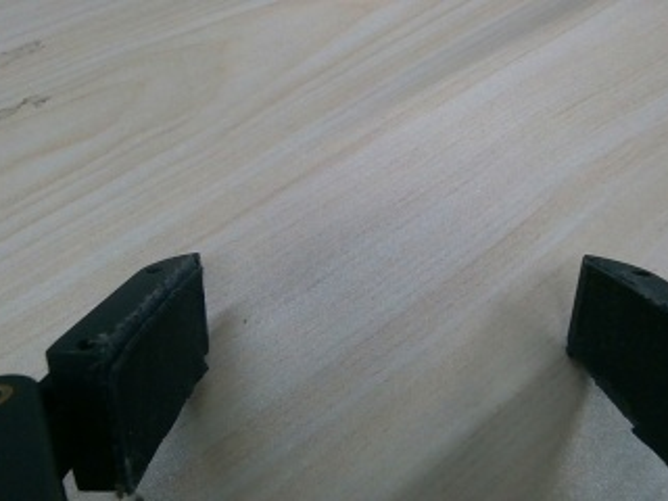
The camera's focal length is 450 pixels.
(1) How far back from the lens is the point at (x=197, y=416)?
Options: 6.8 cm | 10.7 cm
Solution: 10.7 cm
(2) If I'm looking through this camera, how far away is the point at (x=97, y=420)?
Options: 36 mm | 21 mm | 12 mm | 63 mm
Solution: 63 mm
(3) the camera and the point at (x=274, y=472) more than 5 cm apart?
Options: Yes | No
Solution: Yes
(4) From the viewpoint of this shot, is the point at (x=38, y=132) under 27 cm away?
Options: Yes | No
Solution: Yes
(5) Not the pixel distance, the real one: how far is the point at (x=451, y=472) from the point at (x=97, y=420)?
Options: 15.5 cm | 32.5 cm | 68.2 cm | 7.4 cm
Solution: 7.4 cm
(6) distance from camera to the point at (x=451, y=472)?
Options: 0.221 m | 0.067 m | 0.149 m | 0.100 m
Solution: 0.100 m
